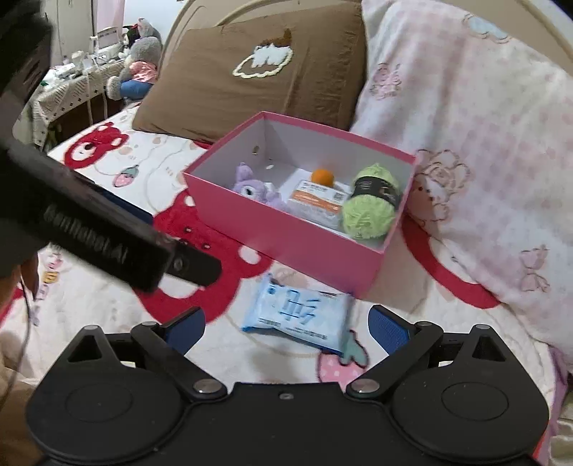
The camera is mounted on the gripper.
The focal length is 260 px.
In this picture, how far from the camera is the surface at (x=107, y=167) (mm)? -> Roughly 544 millimeters.
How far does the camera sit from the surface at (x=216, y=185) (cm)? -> Roughly 31.8 centimeters.
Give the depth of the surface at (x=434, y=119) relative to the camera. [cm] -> Roughly 31.9 centimeters.
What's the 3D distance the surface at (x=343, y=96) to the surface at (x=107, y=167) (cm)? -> Roughly 57.3 centimeters.
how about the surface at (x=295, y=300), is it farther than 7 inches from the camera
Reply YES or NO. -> YES.
